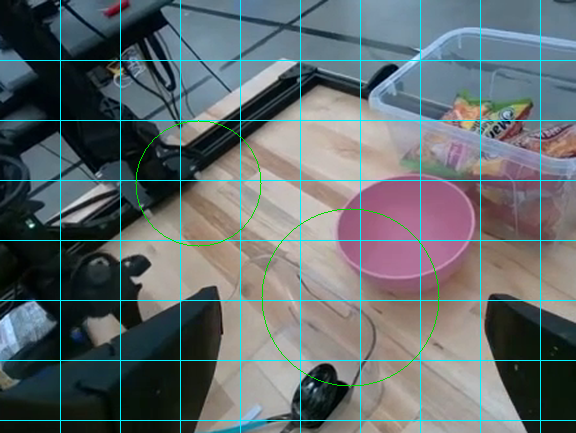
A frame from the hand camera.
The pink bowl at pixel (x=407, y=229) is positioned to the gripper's right.
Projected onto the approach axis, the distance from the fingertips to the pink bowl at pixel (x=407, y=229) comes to 397 millimetres.
